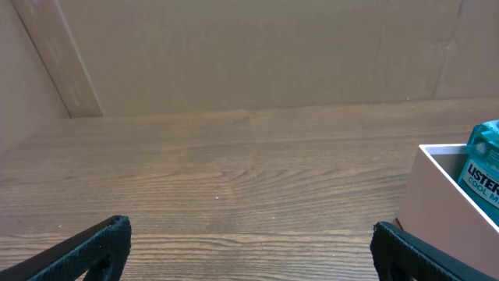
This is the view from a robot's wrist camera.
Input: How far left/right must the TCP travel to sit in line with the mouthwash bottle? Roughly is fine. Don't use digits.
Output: Right by twenty centimetres
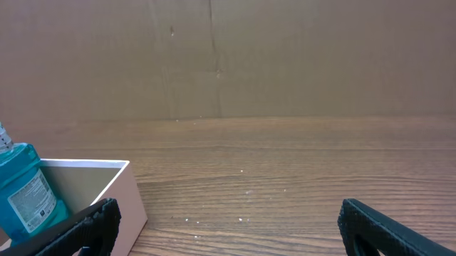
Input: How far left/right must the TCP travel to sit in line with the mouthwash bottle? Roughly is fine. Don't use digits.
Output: Left by twenty-three centimetres
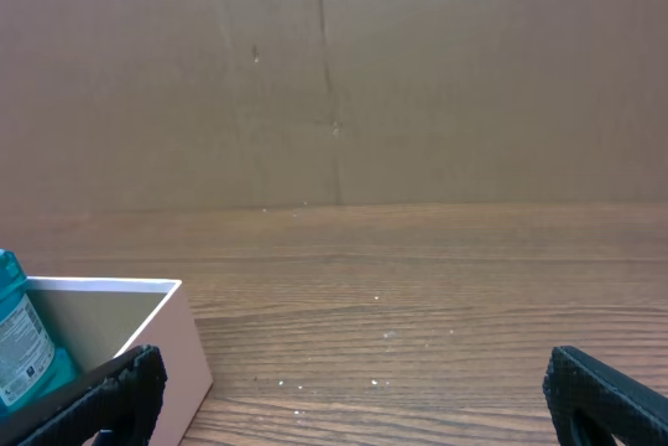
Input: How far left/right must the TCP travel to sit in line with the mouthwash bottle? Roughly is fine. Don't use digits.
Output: Left by twenty-three centimetres
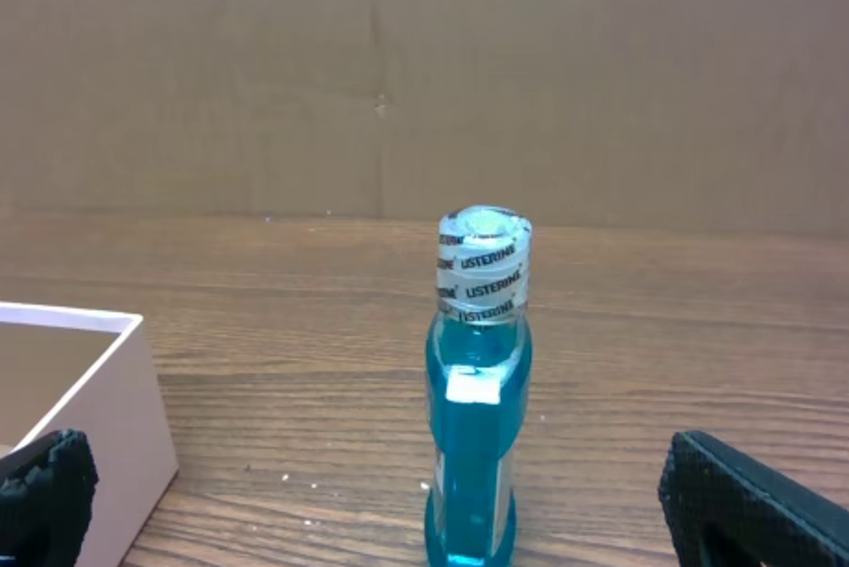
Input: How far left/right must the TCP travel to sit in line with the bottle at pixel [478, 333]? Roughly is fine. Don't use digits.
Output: Right by four centimetres
